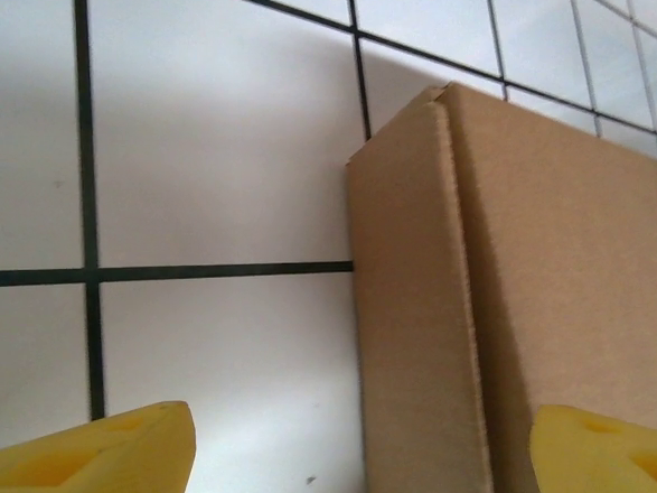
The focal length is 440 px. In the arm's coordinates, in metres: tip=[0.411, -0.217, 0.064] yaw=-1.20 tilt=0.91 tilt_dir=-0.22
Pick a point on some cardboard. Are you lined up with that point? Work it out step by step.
Cardboard: pixel (585, 284)
Where the gripper would land if lowered vertically: (259, 409)
Offset right in the image ≈ 0.082 m
Offset up in the image ≈ 0.039 m
Image right, in the arm's axes = (cos(yaw), sin(yaw)) = (cos(-1.20), sin(-1.20)) = (0.362, -0.932)
Image up, in the arm's axes = (-sin(yaw), cos(yaw)) = (0.932, 0.362)
Move = offset right × image right + offset up × image up = 0.082 × (0.362, -0.932) + 0.039 × (0.932, 0.362) = (0.066, -0.062) m
Target = tip + move = (0.411, -0.217) + (0.066, -0.062) = (0.477, -0.279) m
Length of the move = √(0.066² + (-0.062)²) = 0.091 m
Lined up (within 0.02 m)? 0.091 ≥ 0.02, so no
